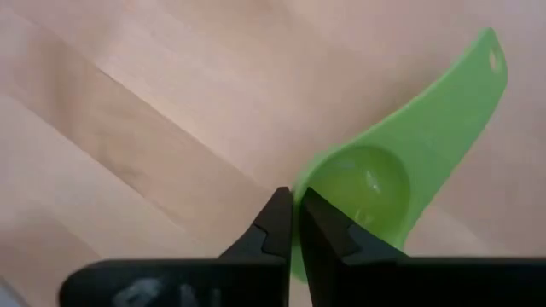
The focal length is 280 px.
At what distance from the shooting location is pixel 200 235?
0.159 meters

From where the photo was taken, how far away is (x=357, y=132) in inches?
5.97

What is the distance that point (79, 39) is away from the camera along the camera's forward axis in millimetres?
166

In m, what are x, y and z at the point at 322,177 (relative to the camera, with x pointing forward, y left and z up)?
(0.103, -0.019, -0.009)

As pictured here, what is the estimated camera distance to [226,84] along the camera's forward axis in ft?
0.518

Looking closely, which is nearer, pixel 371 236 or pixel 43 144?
pixel 371 236

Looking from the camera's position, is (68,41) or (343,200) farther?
(68,41)

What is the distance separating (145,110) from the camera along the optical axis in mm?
162

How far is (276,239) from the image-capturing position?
0.065m

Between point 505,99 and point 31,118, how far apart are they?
10.81 inches

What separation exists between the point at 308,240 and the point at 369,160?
0.038 m

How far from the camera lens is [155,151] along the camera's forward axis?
161mm

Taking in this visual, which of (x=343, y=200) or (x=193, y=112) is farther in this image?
(x=193, y=112)

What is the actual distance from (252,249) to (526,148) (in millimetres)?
165

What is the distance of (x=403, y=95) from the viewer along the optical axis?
5.91 inches

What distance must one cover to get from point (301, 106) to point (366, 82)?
0.038m

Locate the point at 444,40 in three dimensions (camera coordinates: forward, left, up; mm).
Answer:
(148, -93, 62)
